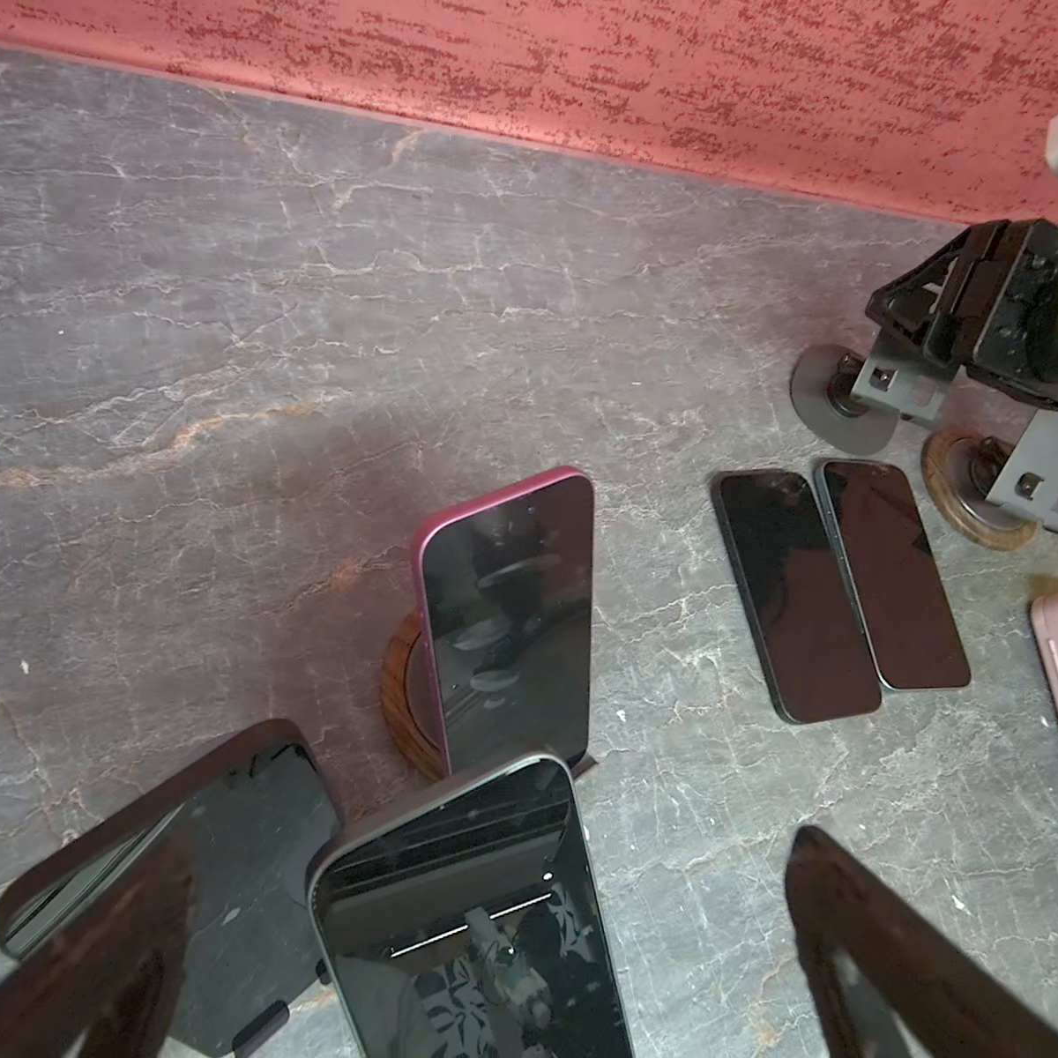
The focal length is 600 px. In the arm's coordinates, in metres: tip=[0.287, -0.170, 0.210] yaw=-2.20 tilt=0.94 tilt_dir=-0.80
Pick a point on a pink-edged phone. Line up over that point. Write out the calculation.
Pink-edged phone: pixel (507, 548)
Spot straight below the gripper: (431, 858)
Error right in the image ≈ 0.024 m
Error up in the image ≈ 0.086 m
Image right, in the arm's axes = (cos(yaw), sin(yaw)) = (cos(-2.20), sin(-2.20)) = (-0.589, -0.808)
Image up, in the arm's axes = (-sin(yaw), cos(yaw)) = (0.808, -0.589)
Move = error right · image right + error up · image up = 0.024 · (-0.589, -0.808) + 0.086 · (0.808, -0.589) = (0.055, -0.070) m
Target = tip + move = (0.287, -0.170) + (0.055, -0.070) = (0.342, -0.240) m
Length of the move = √(0.055² + (-0.070)²) = 0.089 m
Lined up before moving (within 0.02 m)? 0.089 ≥ 0.02, so no
